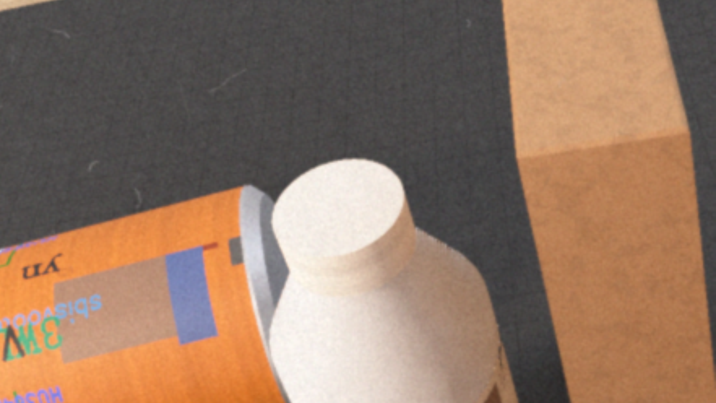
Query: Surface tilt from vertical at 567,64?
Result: ~90 degrees
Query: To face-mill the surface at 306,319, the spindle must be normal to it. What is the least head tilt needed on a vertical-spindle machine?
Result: ~60 degrees
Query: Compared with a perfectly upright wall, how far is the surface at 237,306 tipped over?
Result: ~49 degrees
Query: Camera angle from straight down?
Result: ~48 degrees
